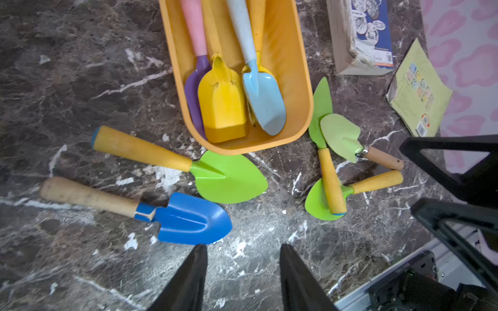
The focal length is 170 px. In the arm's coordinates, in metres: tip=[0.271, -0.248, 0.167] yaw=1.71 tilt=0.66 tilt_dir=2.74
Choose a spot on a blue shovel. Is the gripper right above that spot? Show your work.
Blue shovel: pixel (188, 218)
Where the gripper would land: (203, 204)
Gap right in the picture ≈ -0.017 m
Gap up in the picture ≈ -0.017 m
Picture right, in the arm's axes = (cos(yaw), sin(yaw)) = (cos(1.71), sin(1.71)) = (-0.139, 0.990)
Picture up, in the arm's axes = (-sin(yaw), cos(yaw)) = (-0.990, -0.139)
Move = gap right * picture right + gap up * picture up = -0.017 * (-0.139, 0.990) + (-0.017) * (-0.990, -0.139) = (0.019, -0.014) m
Goal = tip + move = (0.271, -0.248) + (0.019, -0.014) = (0.290, -0.262) m
Distance to move = sqrt(0.019^2 + (-0.014)^2) = 0.024 m
Lined up (within 0.02 m)? 0.024 >= 0.02, so no
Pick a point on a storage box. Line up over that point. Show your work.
Storage box: pixel (296, 67)
Where the gripper would land: (203, 204)
Gap right in the picture ≈ 0.111 m
Gap up in the picture ≈ 0.168 m
Picture right, in the arm's axes = (cos(yaw), sin(yaw)) = (cos(1.71), sin(1.71)) = (-0.139, 0.990)
Picture up, in the arm's axes = (-sin(yaw), cos(yaw)) = (-0.990, -0.139)
Move = gap right * picture right + gap up * picture up = 0.111 * (-0.139, 0.990) + 0.168 * (-0.990, -0.139) = (-0.182, 0.087) m
Goal = tip + move = (0.271, -0.248) + (-0.182, 0.087) = (0.089, -0.161) m
Distance to move = sqrt((-0.182)^2 + 0.087^2) = 0.202 m
Already lined up (within 0.02 m)? 0.202 >= 0.02, so no
